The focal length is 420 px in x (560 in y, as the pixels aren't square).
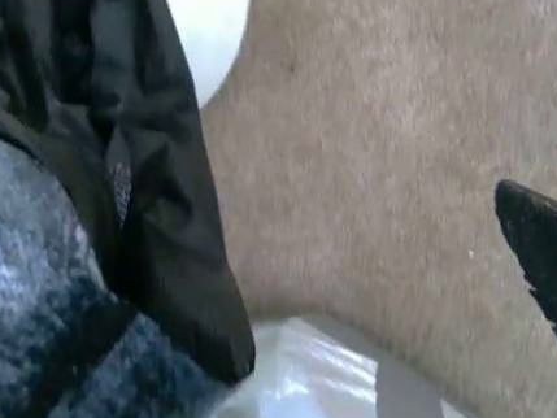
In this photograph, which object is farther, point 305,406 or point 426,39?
point 426,39

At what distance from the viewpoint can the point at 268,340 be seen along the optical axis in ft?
1.012

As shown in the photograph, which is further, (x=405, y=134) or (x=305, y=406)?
(x=405, y=134)

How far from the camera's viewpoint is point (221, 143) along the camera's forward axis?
0.413 metres

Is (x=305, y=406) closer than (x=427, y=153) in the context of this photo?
Yes

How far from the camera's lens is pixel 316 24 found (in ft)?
1.252

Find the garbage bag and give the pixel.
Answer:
(66, 120)

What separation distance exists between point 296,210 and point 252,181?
0.048 metres

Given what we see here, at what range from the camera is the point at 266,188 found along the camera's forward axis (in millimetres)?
407

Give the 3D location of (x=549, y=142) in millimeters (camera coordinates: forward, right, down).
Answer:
(349, 220, -41)

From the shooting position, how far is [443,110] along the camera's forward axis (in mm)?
365

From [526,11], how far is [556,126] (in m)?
0.074

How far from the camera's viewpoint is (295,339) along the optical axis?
0.310 metres

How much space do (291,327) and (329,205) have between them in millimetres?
108

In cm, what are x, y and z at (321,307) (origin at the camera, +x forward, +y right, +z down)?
(40.6, 4.0, 6.9)

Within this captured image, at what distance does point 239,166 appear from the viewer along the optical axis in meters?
0.411

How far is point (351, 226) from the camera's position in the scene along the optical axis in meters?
0.392
